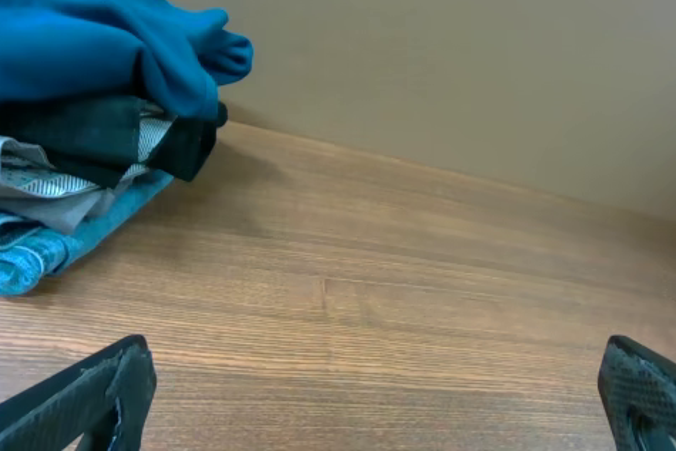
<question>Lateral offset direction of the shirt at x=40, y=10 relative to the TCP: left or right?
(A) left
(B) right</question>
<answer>A</answer>
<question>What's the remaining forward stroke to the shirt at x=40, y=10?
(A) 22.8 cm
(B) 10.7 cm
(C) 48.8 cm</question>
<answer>A</answer>
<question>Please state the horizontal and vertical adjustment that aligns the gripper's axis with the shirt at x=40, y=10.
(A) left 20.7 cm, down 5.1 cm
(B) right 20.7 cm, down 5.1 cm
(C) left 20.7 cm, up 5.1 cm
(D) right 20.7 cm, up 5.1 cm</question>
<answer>C</answer>
